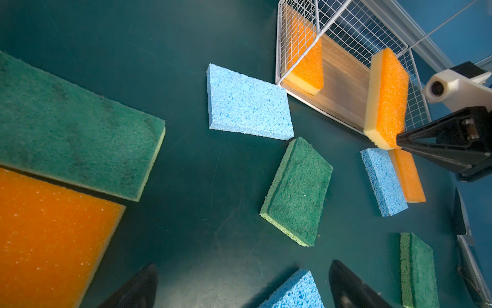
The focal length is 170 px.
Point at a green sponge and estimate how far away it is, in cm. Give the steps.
Pixel: (294, 200)
Opposite edges: (284, 233), (318, 153)
Apparent span = √((318 - 284)² + (233 - 153)²) = 87 px
True span ≈ 10.9 cm
Depth = focal length · true span / apparent span = 170 · 10.9 / 87 = 21.3 cm
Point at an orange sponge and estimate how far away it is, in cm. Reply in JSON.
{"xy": [59, 225], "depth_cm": 11.1}
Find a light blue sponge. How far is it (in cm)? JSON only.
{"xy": [296, 294], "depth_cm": 17.7}
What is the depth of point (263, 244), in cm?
19.1
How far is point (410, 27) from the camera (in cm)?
41.4
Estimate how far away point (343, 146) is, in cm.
30.4
